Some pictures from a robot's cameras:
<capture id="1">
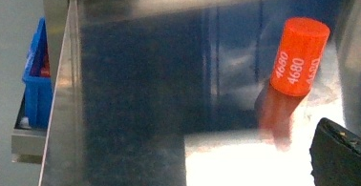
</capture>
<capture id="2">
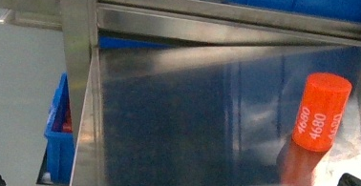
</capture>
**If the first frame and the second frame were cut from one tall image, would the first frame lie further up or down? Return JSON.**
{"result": "down"}

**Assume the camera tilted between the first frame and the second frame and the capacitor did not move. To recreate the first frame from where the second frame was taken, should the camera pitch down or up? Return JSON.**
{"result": "down"}

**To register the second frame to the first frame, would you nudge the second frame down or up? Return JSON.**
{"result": "up"}

